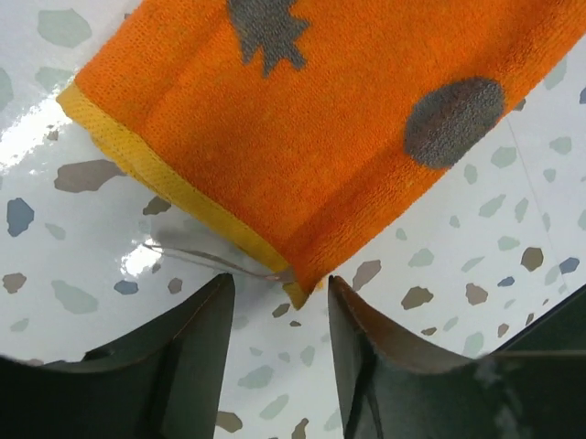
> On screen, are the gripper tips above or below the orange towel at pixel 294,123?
Below.
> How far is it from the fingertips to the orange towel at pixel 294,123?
64 millimetres.
